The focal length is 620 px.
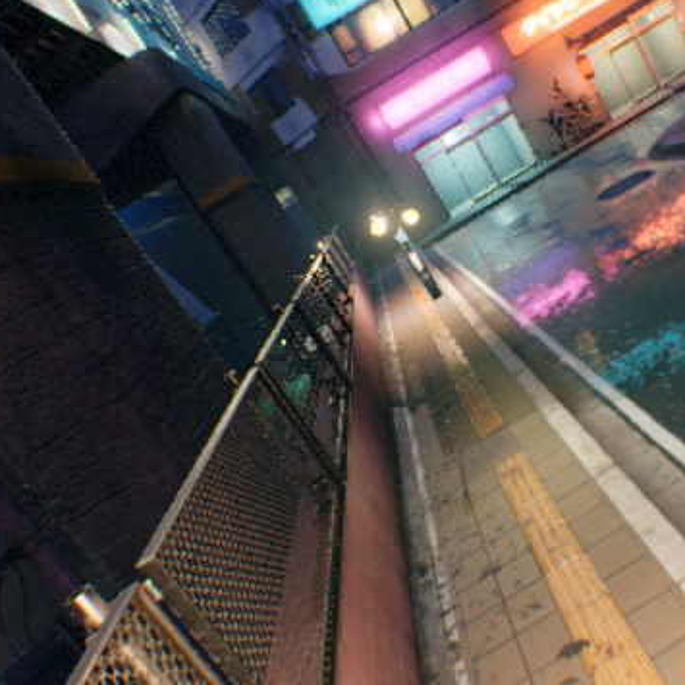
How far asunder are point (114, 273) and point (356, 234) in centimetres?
1858

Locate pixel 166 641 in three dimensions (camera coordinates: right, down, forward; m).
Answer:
(-0.55, 0.98, 2.25)

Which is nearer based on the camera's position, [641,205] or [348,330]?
[348,330]

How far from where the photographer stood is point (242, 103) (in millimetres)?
25314

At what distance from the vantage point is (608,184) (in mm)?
14544

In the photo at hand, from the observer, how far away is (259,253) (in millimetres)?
19899

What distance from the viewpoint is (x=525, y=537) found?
4.83 m

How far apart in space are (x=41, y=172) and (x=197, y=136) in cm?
1236

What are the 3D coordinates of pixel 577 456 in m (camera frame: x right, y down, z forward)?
(2.11, 1.00, 5.29)

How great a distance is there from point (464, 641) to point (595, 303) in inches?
225

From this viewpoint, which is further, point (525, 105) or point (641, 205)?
point (525, 105)

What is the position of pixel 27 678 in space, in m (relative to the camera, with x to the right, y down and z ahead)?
(-2.34, 2.55, 5.40)

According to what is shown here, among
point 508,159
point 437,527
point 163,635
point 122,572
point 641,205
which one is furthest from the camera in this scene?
point 508,159

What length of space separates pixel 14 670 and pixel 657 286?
7.91m

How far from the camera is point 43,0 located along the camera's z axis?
13.9m

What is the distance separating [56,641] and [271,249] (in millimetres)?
15145

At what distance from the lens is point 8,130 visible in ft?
23.9

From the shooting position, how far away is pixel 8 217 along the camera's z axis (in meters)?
6.46

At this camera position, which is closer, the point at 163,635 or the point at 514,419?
the point at 163,635

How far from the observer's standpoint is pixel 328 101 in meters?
22.5

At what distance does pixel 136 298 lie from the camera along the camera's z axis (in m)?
7.93

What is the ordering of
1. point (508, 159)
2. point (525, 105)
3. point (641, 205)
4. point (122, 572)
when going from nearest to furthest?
point (122, 572), point (641, 205), point (525, 105), point (508, 159)

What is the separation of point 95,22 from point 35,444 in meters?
14.4
